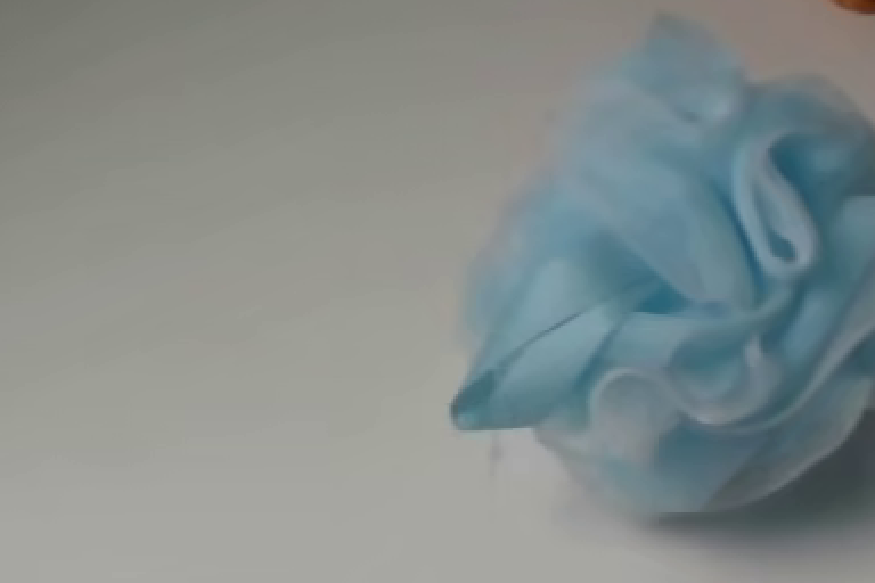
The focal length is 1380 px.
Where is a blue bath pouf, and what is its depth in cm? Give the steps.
Pixel: (702, 333)
Edge pixels: (587, 487), (829, 90)
Size in the image = sqrt((829 - 587)^2 + (487 - 90)^2) = 465 px
Actual size: about 13.2 cm
Depth = focal length * actual size / size in the image = 1380 * 13.2 / 465 = 39.2 cm
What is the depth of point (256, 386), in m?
0.492
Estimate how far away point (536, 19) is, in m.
0.600
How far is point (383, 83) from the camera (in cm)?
58.8
